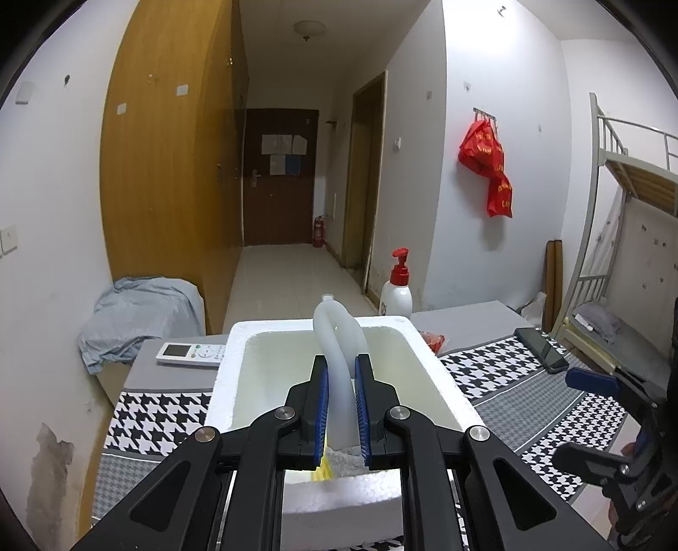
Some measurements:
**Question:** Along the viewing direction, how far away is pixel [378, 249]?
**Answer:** Approx. 211 centimeters.

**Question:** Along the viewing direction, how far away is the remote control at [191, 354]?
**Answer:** Approx. 39 centimeters.

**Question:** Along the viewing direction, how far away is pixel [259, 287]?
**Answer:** Approx. 244 centimeters.

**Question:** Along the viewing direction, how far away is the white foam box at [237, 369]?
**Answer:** Approx. 18 centimeters.

